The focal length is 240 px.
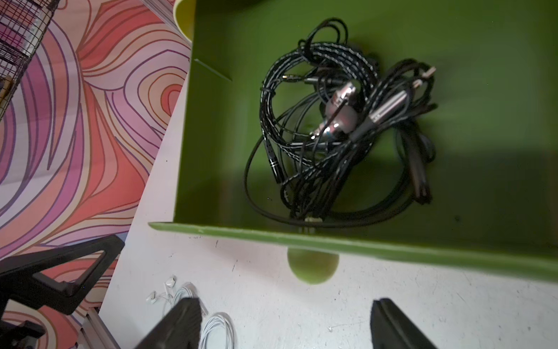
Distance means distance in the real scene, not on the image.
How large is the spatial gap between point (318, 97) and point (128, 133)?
2.121 ft

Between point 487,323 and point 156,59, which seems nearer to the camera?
point 487,323

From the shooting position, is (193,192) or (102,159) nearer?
(193,192)

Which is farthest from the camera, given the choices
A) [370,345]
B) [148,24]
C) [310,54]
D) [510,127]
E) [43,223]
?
[148,24]

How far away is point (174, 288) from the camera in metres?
0.427

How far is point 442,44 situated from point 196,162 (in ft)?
0.512

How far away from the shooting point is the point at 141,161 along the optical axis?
661mm

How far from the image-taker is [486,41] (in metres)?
0.091

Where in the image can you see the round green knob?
(312,268)

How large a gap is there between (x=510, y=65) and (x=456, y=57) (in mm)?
20

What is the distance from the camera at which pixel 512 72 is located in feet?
0.279

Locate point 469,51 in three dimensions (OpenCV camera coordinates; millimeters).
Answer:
(80, -48, 96)

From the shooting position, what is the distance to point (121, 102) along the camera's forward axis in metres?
0.618

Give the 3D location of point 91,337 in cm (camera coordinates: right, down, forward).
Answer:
(-40.6, 33.1, 53.2)

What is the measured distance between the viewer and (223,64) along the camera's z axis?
0.187 m

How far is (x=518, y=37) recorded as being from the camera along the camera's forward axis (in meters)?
0.086

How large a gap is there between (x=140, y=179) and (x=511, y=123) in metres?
0.740

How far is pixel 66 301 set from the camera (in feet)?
0.739
